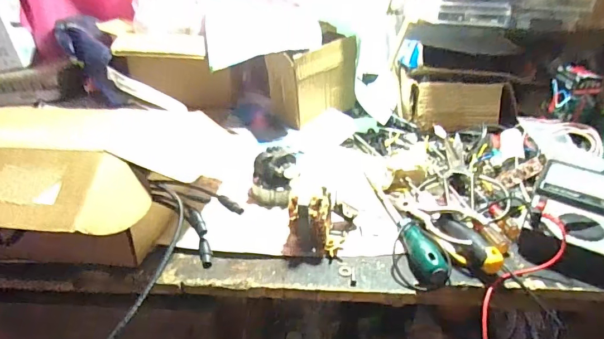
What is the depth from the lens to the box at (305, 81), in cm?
76.2
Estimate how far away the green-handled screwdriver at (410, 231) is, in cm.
51.7
